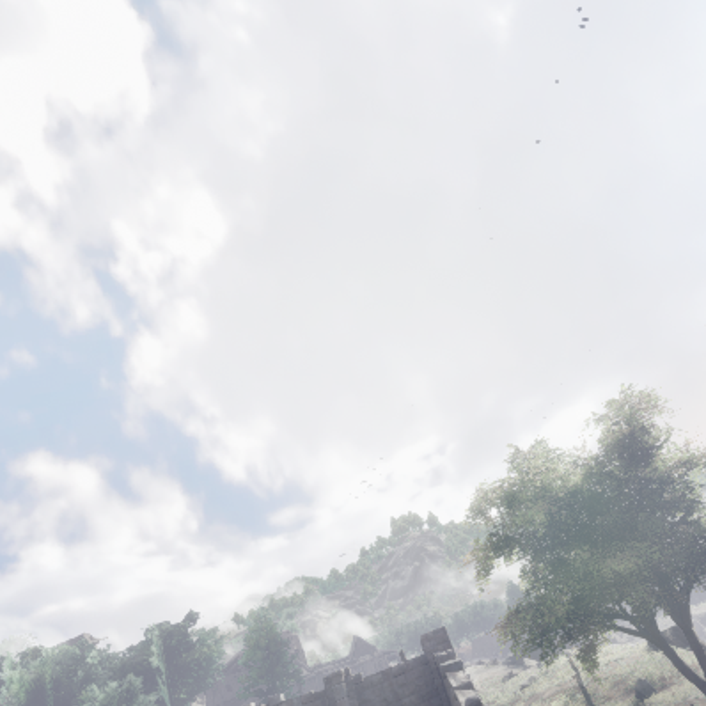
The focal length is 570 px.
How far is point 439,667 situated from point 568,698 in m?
6.00

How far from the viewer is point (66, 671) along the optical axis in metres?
53.5

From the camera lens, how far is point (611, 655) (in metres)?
27.1

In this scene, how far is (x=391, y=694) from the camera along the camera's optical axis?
83.2 ft

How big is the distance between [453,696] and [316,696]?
805 cm

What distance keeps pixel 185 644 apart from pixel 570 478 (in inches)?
2148

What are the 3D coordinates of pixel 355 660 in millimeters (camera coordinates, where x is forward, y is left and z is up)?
(64265, -585, -36349)

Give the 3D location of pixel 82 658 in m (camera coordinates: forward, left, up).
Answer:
(53.56, 25.29, -29.20)

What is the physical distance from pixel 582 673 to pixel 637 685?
5.51m

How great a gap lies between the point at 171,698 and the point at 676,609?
5363 centimetres

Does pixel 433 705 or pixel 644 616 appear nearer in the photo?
pixel 644 616

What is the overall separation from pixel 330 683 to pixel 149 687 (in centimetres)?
3914

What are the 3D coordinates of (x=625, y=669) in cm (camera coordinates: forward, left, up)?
(2277, -1179, -1369)

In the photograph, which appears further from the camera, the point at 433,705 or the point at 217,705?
the point at 217,705

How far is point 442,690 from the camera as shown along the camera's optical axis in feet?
81.8

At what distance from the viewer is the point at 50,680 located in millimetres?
53249

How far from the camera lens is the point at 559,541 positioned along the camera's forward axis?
55.6ft

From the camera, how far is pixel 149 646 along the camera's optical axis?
57.4 metres

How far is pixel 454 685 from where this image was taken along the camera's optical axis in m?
20.6

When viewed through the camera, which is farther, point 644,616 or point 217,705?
point 217,705

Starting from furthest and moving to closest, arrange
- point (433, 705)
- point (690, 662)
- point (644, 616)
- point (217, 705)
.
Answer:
point (217, 705) > point (433, 705) > point (690, 662) > point (644, 616)

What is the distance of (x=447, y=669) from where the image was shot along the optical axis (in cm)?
2169

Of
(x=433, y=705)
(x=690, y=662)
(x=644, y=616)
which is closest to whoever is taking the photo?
(x=644, y=616)
